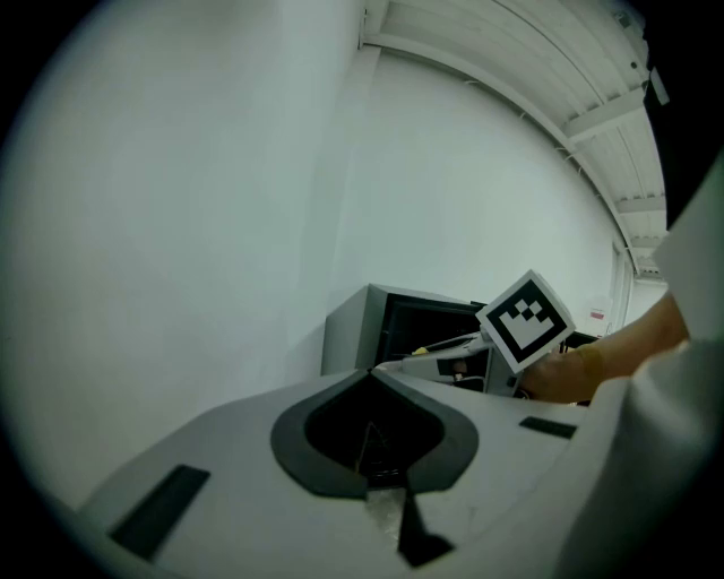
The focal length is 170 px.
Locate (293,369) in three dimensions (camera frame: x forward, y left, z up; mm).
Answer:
(738, 341, -395)

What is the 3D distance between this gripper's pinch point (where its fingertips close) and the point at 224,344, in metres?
0.355

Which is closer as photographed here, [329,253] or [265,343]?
[265,343]

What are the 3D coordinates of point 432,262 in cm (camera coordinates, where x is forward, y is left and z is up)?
(82.8, -34.3, 12.2)

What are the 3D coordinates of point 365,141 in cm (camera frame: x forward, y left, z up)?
(71.8, -0.5, 74.0)

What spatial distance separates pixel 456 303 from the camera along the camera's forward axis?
49.7cm

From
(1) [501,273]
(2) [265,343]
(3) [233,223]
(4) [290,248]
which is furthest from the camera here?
(1) [501,273]

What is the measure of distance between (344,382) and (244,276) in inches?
14.80

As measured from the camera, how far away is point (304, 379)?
0.750m

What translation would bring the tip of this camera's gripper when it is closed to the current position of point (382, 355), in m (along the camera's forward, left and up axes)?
(0.362, -0.044, -0.146)

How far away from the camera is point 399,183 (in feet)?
2.511

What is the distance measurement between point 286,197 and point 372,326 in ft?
1.683

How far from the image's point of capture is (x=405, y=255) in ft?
2.648

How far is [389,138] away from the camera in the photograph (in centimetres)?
73.0

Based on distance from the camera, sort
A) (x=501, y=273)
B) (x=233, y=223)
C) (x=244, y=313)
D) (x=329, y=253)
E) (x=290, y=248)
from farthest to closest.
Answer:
(x=501, y=273), (x=329, y=253), (x=290, y=248), (x=244, y=313), (x=233, y=223)

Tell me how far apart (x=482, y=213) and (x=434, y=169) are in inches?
14.74

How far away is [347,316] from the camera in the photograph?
805 mm

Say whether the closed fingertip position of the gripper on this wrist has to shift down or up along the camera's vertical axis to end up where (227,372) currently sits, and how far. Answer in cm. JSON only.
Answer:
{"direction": "down", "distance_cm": 13.7}

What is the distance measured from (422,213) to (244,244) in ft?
2.547

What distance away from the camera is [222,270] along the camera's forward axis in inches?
10.46

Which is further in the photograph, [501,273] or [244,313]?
[501,273]

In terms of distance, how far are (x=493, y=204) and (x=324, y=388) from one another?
1.244 m

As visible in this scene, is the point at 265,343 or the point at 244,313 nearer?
the point at 244,313

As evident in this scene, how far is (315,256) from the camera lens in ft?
2.321

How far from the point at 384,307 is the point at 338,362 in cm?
52.3

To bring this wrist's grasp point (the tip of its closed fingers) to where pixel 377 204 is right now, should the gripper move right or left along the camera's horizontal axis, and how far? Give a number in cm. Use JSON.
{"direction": "right", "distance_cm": 5.0}

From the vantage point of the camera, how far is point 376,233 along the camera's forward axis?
0.777m
